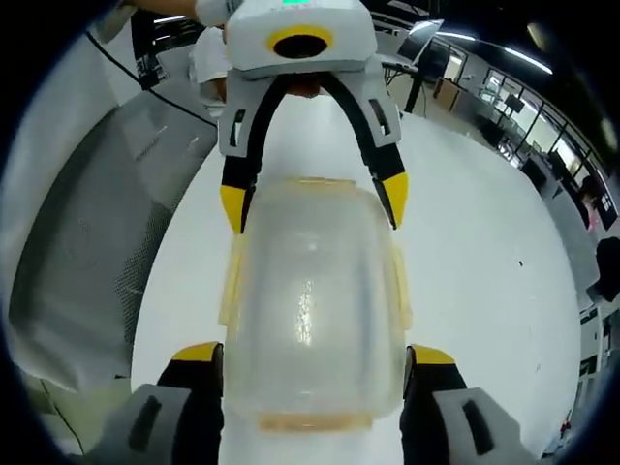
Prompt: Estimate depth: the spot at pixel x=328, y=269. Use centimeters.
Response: 17.8

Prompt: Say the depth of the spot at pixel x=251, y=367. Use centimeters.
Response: 13.0

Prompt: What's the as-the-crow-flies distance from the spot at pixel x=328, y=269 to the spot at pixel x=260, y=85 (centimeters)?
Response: 15.5

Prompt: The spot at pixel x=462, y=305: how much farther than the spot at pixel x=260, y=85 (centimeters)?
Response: 9.3

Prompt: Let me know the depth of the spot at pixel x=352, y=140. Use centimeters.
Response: 33.4

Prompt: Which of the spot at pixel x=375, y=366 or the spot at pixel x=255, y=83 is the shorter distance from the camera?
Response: spot at pixel x=255, y=83

